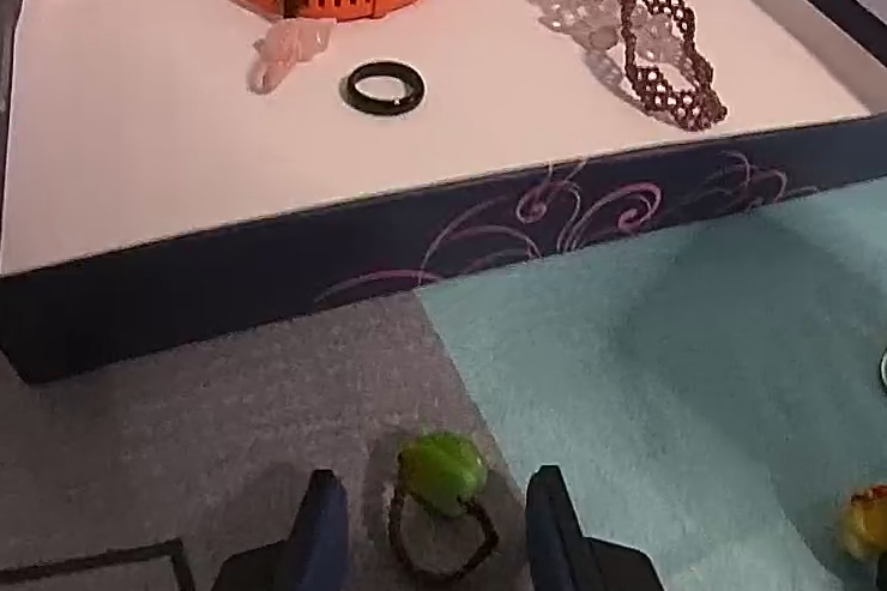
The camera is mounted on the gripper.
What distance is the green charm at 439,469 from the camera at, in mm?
125mm
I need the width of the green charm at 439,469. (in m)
0.015m
